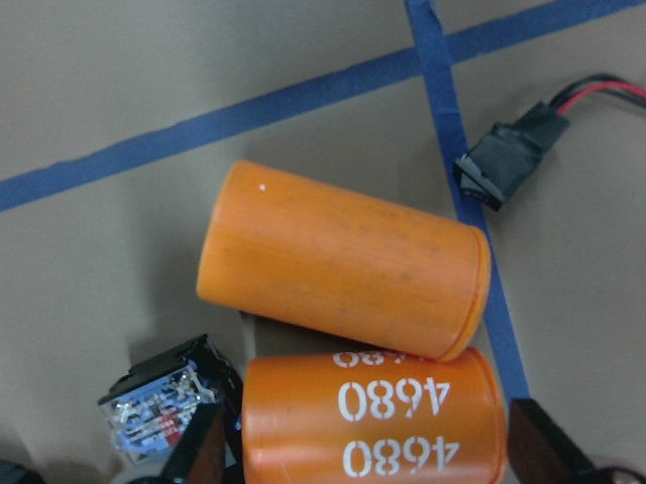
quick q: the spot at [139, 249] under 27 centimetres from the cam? yes
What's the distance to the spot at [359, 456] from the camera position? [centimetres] 13.8
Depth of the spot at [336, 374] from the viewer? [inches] 5.8
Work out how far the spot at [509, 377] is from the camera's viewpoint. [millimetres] 189
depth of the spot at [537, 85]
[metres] 0.168
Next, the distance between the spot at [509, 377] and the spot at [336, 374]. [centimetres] 8.4
